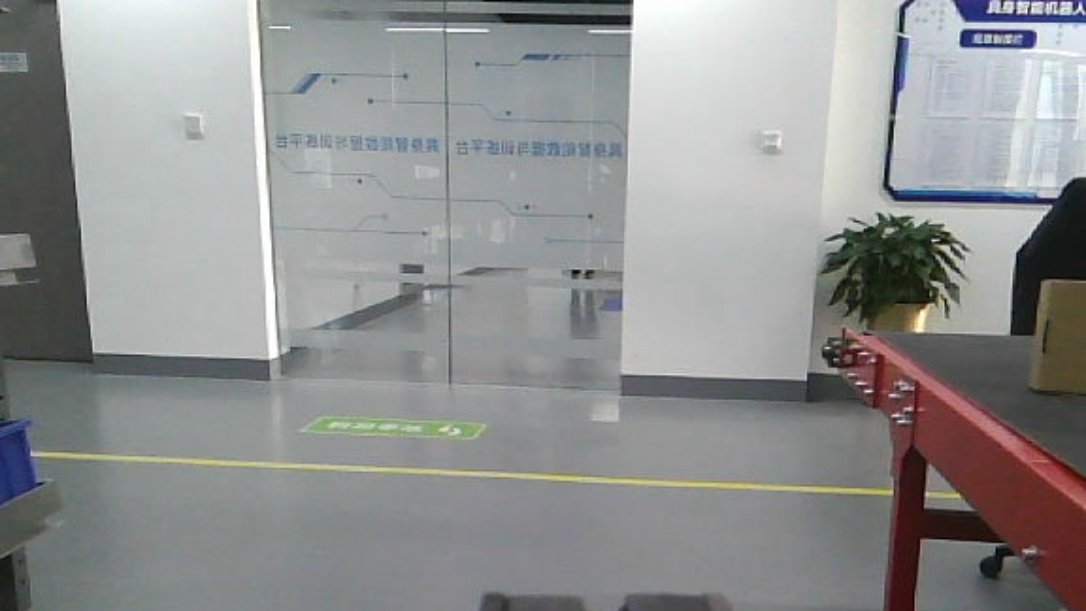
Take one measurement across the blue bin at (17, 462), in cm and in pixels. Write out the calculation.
Actual size ≈ 15.7 cm
Endpoints: (17, 421), (17, 495)
Apparent size = 495 - 421 = 74 px
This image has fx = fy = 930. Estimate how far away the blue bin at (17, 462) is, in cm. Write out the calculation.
Distance from the camera = focal length * actual size / apparent size = 930 * 15.7 / 74 = 197.3 cm
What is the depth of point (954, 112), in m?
4.342
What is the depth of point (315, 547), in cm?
256.8
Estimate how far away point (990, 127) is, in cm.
434.1
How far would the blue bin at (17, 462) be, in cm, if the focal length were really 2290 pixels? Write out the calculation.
Distance from the camera = focal length * actual size / apparent size = 2290 * 15.7 / 74 = 485.9 cm
